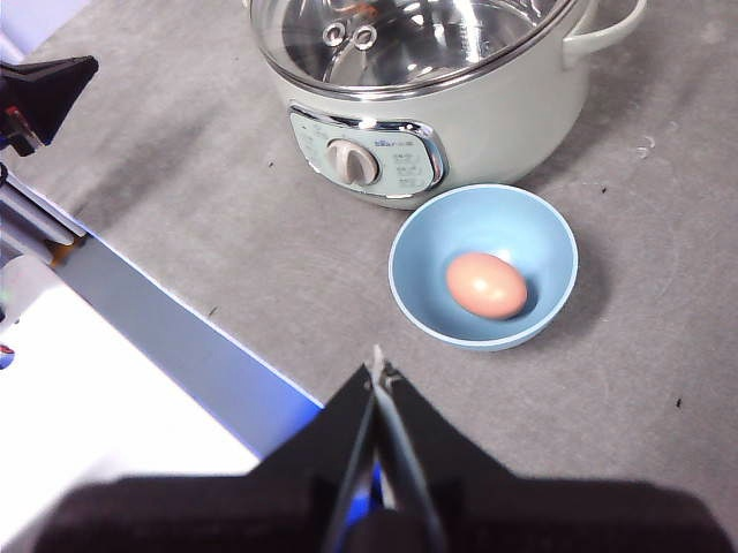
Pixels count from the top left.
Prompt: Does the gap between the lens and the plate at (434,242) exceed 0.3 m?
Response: Yes.

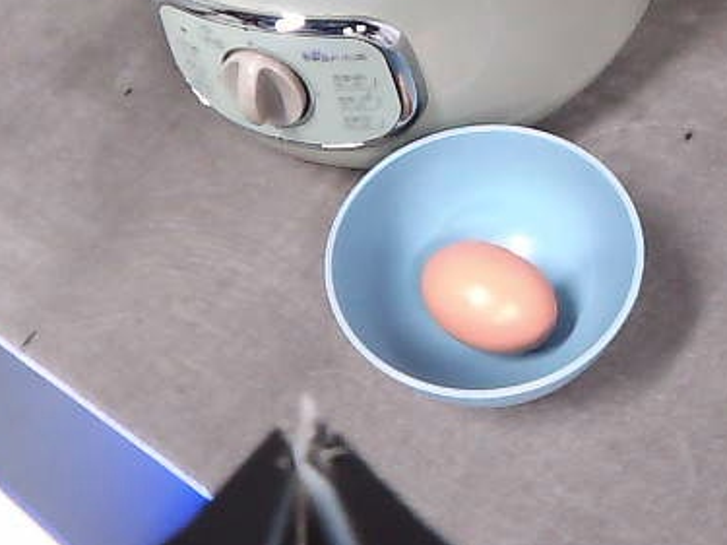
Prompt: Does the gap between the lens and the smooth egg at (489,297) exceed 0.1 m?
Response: Yes.

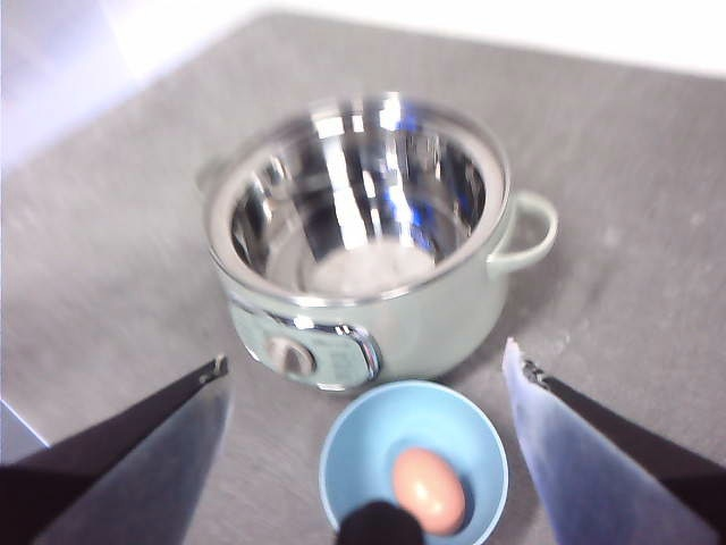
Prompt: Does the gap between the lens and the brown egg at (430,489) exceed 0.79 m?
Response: No.

